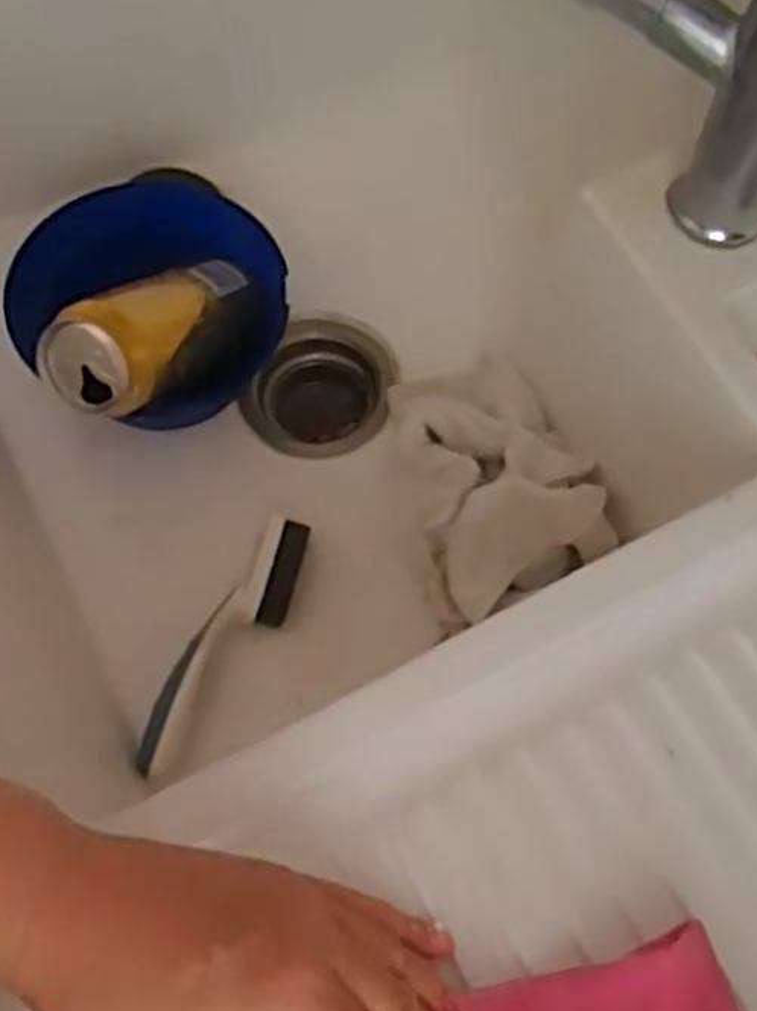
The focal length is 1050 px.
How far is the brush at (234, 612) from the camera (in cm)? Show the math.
Edge pixels: (309, 527), (137, 774)
True span across the view ≈ 17.9 cm
Apparent span = sqrt((309 - 137)^2 + (774 - 527)^2) = 301 px
Distance = focal length * true span / apparent span = 1050 * 17.9 / 301 = 62.4 cm
